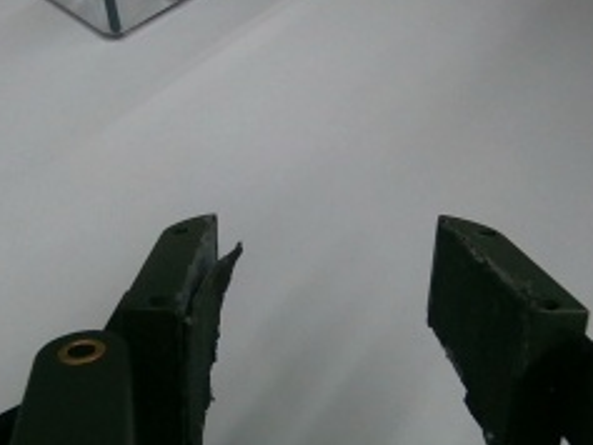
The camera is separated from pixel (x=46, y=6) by 257 millimeters.
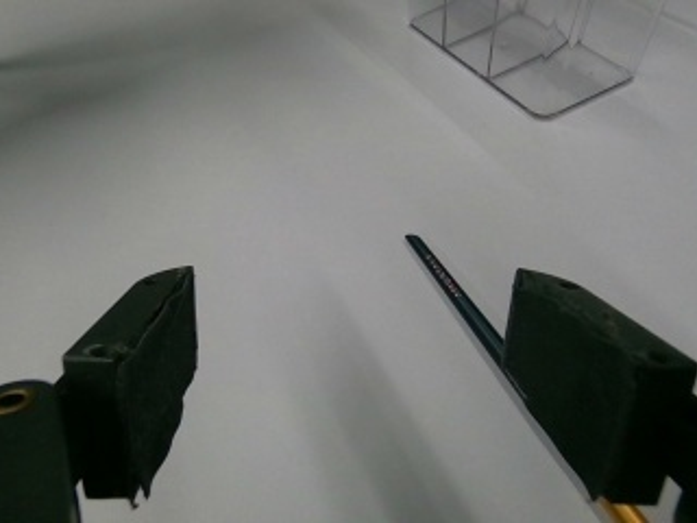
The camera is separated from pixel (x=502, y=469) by 154 millimeters.
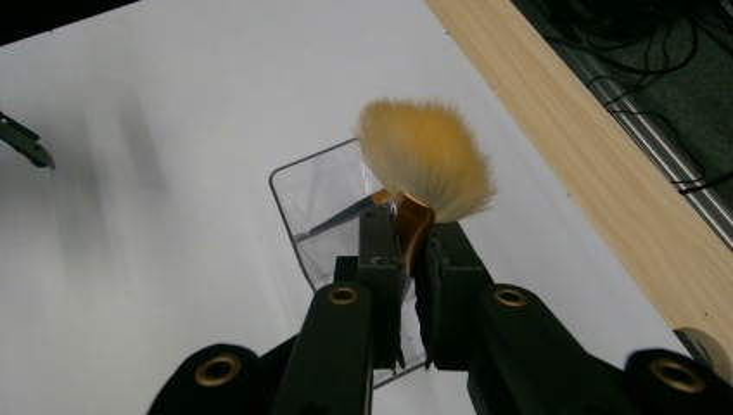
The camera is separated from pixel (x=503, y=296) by 72 millimeters.
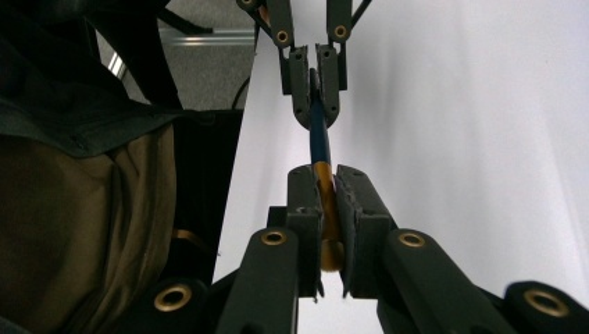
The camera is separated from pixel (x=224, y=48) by 1131 millimeters.
